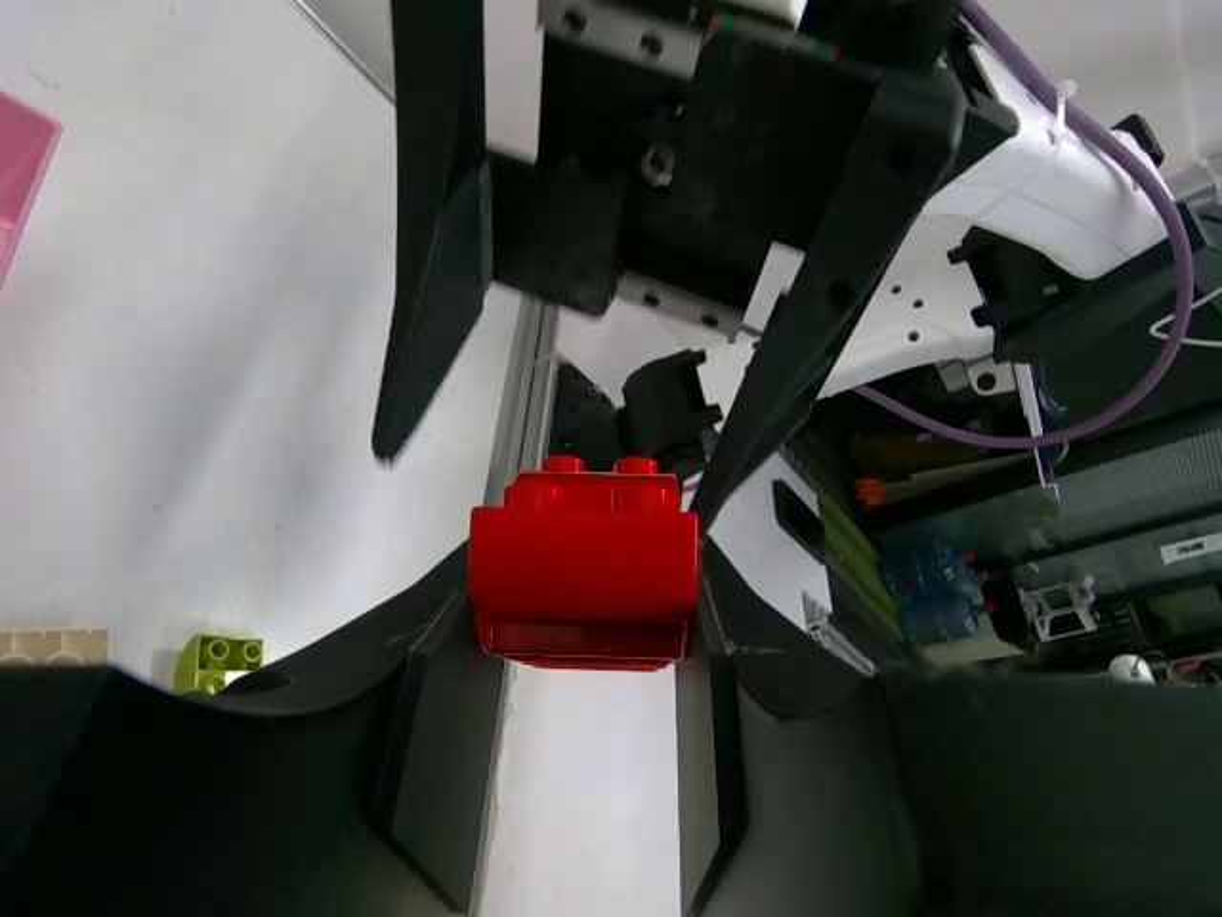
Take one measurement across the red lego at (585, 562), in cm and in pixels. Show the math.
Real size ~ 3.4 cm
Edge pixels: (468, 560), (697, 565)
Size in the image = sqrt((697 - 468)**2 + (565 - 560)**2) = 229 px
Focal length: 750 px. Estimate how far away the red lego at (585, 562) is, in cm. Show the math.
Depth = focal length * real size / size in the image = 750 * 3.4 / 229 = 11.1 cm
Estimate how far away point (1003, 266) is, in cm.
45.9
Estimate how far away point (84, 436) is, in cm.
33.8
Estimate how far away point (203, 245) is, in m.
0.43
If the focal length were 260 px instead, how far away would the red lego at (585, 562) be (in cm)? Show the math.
Depth = focal length * real size / size in the image = 260 * 3.4 / 229 = 3.9 cm
